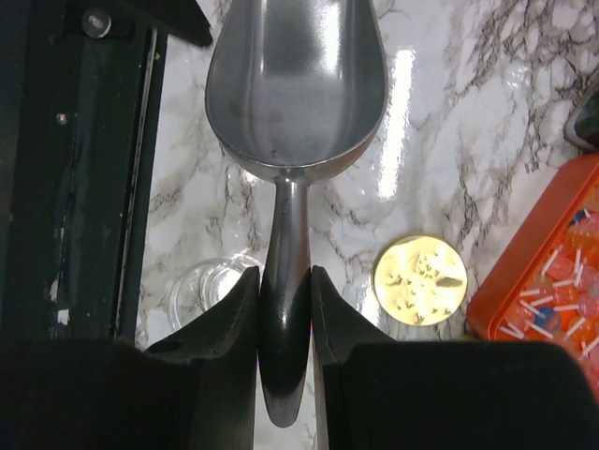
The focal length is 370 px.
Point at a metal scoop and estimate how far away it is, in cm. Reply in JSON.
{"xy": [296, 84], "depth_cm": 17.7}
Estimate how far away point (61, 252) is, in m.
0.38
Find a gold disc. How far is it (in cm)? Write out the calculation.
Position in the image: (418, 274)
Edges: (372, 280), (466, 280)
Size in the image = 466 − 372 = 94 px
Actual size ≈ 8.2 cm
Depth = focal length × actual size / size in the image = 370 × 8.2 / 94 = 32.3 cm
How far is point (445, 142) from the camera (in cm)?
33.1
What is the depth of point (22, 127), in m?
0.38
